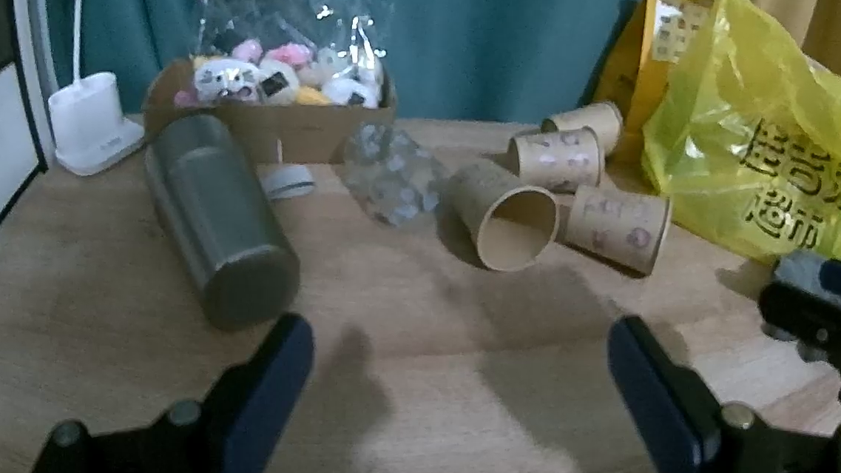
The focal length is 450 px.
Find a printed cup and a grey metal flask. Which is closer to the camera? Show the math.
Printed cup: pixel (510, 218), depth ≈ 38.8 cm
Grey metal flask: pixel (206, 192), depth ≈ 25.8 cm
Depths: 25.8 < 38.8
Closer: grey metal flask
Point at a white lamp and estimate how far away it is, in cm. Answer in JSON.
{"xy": [91, 132], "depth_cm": 36.8}
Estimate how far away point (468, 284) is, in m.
0.34
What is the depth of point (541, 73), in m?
0.56
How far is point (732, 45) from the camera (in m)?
0.38
